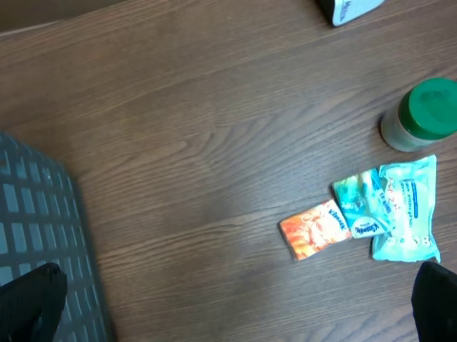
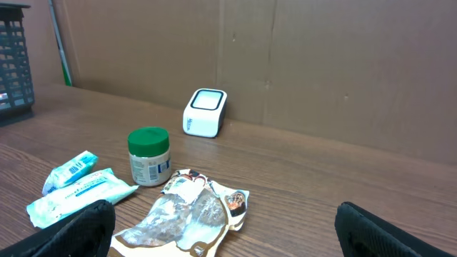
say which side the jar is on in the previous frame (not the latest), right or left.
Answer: right
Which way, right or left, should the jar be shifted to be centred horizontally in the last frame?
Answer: right
